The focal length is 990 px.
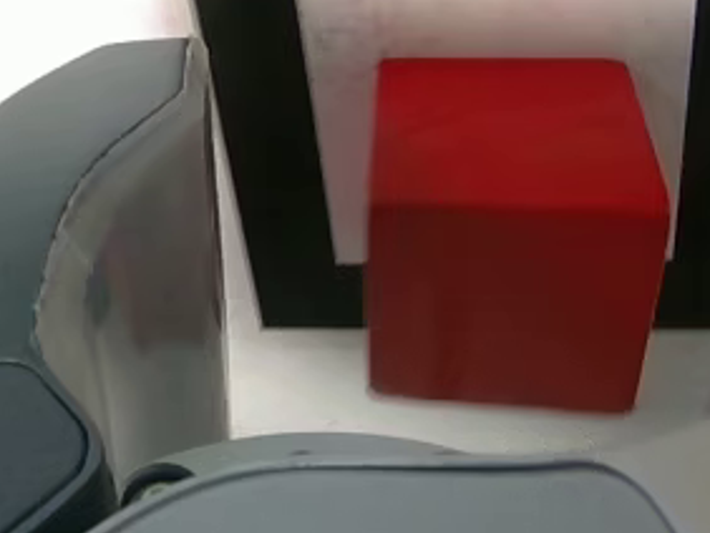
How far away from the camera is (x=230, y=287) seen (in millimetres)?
205

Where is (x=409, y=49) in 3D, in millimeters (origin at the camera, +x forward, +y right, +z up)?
(166, 9, 37)

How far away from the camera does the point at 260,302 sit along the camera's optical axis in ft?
0.681

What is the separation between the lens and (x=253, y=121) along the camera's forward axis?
177 mm

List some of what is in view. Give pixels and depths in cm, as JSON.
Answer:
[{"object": "red cube", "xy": [517, 227], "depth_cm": 13.9}]

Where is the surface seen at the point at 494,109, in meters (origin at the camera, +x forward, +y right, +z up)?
(0.154, 0.021, 0.024)

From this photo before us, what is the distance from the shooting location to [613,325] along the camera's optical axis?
14.8 cm

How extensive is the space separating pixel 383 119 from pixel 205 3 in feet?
0.124

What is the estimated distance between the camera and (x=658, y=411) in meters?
0.216

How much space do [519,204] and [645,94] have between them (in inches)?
1.79

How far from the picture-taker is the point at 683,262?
192 millimetres

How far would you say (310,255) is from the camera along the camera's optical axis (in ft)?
0.649

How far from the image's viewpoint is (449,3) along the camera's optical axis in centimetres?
15.9

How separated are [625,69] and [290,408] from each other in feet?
0.355
